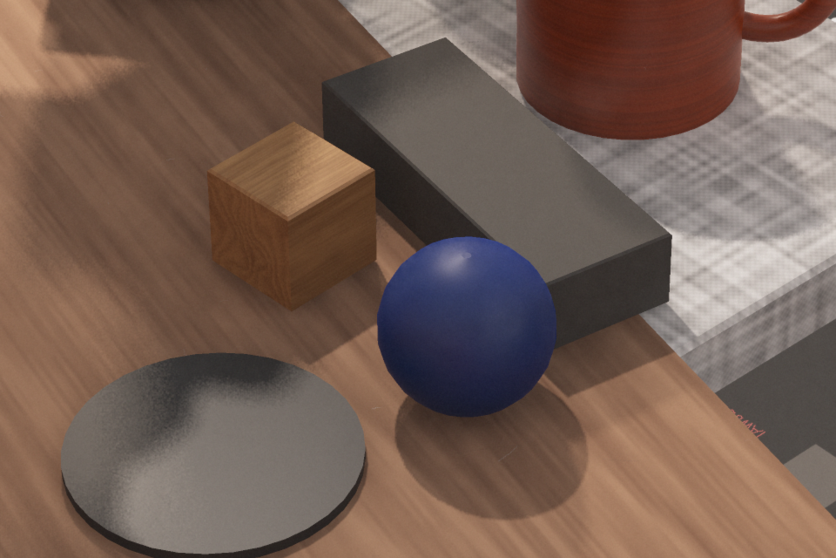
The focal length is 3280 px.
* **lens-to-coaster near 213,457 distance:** 1.02 m
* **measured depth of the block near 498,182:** 1.09 m
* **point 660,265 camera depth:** 1.07 m
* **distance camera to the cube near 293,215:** 1.06 m
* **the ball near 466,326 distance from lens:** 1.00 m
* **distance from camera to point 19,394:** 1.05 m
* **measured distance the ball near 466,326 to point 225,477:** 0.09 m
